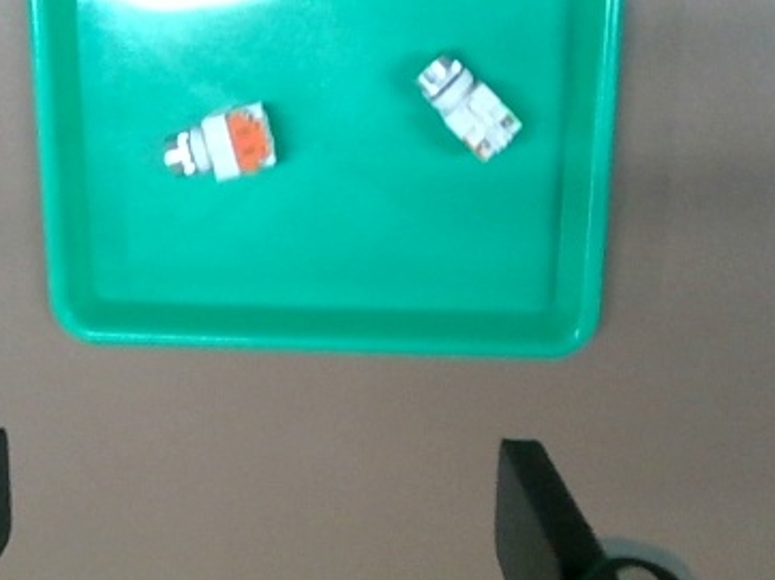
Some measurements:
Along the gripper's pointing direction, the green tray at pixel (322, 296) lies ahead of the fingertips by 36.1cm.
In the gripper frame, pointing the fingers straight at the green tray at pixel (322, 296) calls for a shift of 2.0cm to the right and 4.7cm down.
